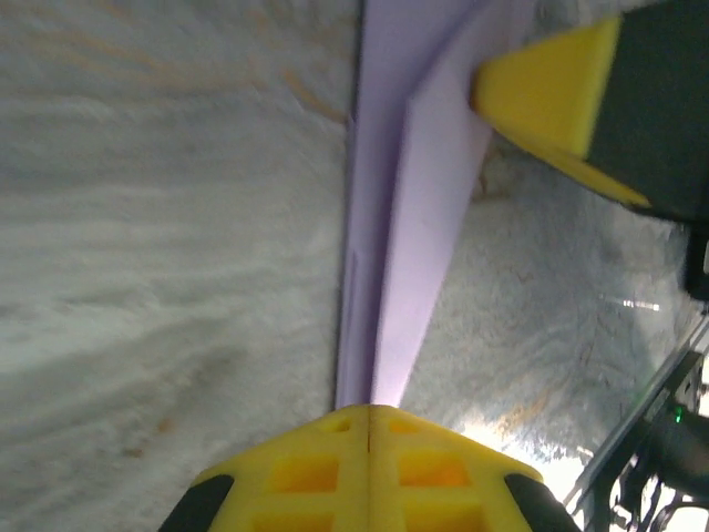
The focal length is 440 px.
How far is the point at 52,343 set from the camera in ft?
0.270

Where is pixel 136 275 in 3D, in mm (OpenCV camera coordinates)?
(-47, 2, 90)

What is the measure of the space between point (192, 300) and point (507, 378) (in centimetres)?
14.6

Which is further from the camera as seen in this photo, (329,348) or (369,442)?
(329,348)

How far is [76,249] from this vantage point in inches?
3.26

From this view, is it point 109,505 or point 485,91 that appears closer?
point 109,505

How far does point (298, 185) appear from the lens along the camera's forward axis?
112mm

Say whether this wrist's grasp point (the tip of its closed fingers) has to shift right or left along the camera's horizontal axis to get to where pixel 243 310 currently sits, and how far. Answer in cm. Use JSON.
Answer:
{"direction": "left", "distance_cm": 3.0}

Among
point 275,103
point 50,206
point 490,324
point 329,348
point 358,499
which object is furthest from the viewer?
point 490,324

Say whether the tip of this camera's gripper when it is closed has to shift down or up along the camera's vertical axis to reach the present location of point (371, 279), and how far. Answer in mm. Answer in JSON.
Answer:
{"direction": "up", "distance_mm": 31}

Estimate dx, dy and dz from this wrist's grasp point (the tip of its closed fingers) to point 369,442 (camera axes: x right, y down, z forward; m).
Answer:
(0.000, -0.005, -0.020)

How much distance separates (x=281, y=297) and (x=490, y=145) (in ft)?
0.323

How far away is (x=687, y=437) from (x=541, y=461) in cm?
17.0

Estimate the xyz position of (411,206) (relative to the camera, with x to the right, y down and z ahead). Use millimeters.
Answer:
(16, -19, 138)

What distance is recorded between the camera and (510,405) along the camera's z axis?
197 millimetres

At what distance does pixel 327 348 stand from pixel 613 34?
4.32 inches

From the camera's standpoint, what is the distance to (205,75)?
0.093 metres

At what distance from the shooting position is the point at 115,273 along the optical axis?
8.8 cm

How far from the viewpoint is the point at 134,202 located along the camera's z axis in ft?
0.289

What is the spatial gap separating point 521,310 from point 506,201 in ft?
0.167

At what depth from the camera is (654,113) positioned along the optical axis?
10.9 cm

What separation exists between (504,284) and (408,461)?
0.405 feet

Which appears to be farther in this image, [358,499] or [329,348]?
[329,348]

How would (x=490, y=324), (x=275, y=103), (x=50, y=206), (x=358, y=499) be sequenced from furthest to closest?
(x=490, y=324), (x=275, y=103), (x=50, y=206), (x=358, y=499)

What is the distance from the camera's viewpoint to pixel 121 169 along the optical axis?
0.281ft

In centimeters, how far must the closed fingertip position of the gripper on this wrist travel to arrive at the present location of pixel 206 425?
4.0

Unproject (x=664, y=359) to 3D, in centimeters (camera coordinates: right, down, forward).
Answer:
(24.3, 7.4, 34.4)
